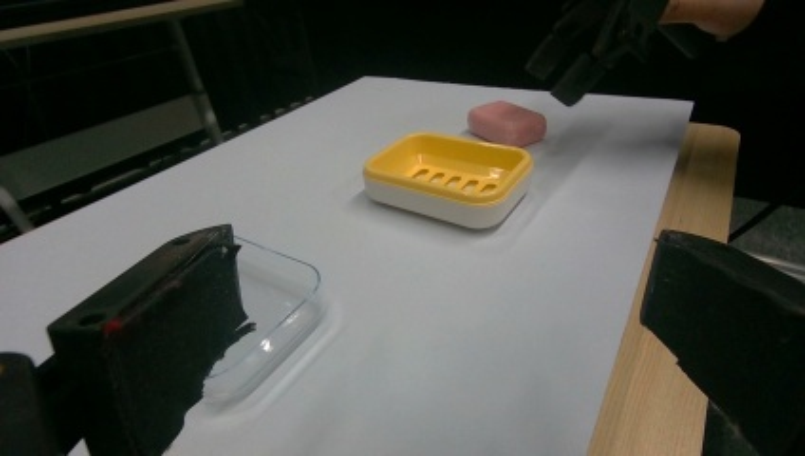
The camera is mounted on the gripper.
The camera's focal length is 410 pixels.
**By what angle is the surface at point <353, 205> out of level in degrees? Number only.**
0

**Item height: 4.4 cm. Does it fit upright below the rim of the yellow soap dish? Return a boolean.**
false

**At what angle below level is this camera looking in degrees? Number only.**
34

